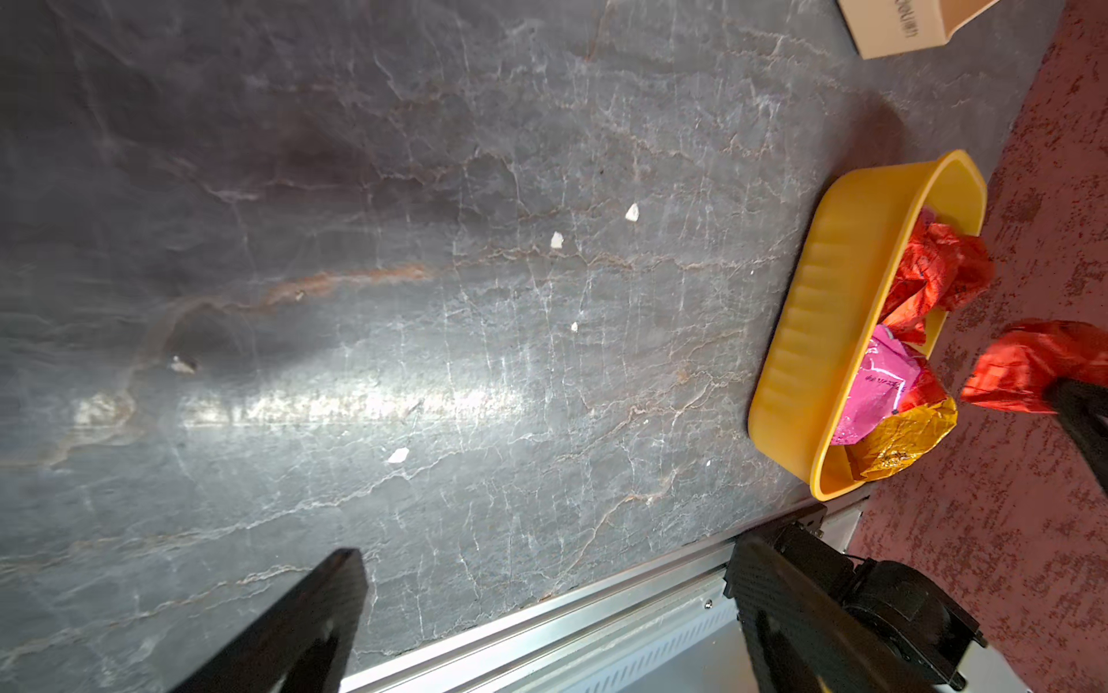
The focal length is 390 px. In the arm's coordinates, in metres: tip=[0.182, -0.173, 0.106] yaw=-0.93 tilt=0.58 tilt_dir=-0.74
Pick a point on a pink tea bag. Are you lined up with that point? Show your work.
Pink tea bag: pixel (886, 376)
Where the gripper would land: (430, 396)
Error right in the image: about 0.284 m
Error up in the image: about -0.034 m, ignoring height (the point only appears above the landing spot because of the viewpoint)
Image right, in the arm's axes = (cos(yaw), sin(yaw)) = (cos(-0.93), sin(-0.93)) = (0.598, -0.802)
Image up, in the arm's axes = (-sin(yaw), cos(yaw)) = (0.802, 0.598)
Move = error right * image right + error up * image up = 0.284 * (0.598, -0.802) + (-0.034) * (0.802, 0.598) = (0.143, -0.248) m
New position = tip + move = (0.182, -0.173) + (0.143, -0.248) = (0.325, -0.421) m
Length of the move = sqrt(0.143^2 + (-0.248)^2) = 0.286 m
Lined up (within 0.02 m)? 0.286 >= 0.02, so no
